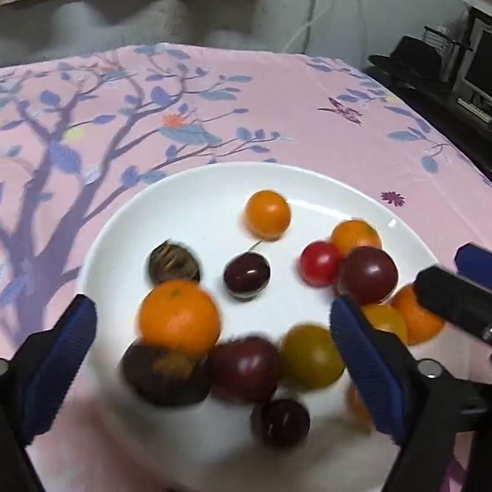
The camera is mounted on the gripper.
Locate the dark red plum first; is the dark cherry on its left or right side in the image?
Left
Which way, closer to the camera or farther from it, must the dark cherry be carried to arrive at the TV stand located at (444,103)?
Farther
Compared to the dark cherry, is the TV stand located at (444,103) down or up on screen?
Up
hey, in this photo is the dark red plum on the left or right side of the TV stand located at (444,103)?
Left
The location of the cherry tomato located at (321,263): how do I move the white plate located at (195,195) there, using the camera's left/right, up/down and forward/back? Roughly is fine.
Right by 9 cm; down by 5 cm; back by 4 cm
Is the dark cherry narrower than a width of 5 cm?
Yes
